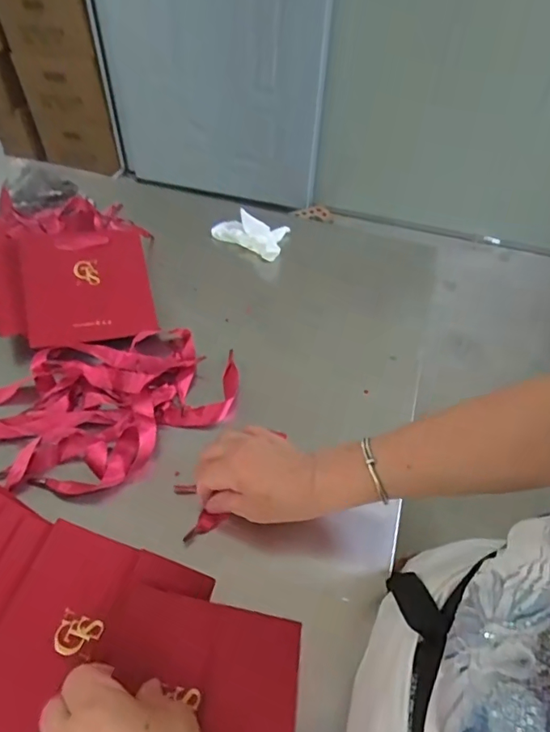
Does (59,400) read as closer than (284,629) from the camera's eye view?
No

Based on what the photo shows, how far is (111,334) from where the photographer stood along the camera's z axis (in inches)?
22.96

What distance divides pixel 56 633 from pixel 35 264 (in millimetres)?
401

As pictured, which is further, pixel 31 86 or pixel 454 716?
pixel 31 86

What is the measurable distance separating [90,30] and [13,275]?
170.1 centimetres

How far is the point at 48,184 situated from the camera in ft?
2.376

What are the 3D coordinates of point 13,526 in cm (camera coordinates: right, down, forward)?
(-20.7, 12.7, 39.4)

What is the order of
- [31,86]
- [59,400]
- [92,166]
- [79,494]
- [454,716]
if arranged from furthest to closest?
[92,166] > [31,86] > [59,400] > [79,494] > [454,716]

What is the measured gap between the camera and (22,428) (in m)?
0.497

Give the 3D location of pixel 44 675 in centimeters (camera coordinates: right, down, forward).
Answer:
(-16.2, 21.7, 35.0)

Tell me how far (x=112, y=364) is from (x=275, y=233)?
303 mm

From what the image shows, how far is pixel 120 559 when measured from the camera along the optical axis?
40.0 centimetres

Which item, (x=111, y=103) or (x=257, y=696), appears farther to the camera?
(x=111, y=103)

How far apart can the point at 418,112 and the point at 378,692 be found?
0.422m

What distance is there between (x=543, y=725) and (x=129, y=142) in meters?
2.429

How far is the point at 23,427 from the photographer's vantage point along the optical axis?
19.53 inches

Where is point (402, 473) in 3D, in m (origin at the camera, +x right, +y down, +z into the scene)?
(0.098, 0.083, 0.385)

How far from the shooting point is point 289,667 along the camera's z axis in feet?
1.237

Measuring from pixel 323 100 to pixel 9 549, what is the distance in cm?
182.8

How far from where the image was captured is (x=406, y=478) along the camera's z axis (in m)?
0.385

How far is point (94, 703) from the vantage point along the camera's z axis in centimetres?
28.0

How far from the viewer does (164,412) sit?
52.6 cm

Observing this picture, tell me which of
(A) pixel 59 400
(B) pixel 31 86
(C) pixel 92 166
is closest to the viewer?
(A) pixel 59 400
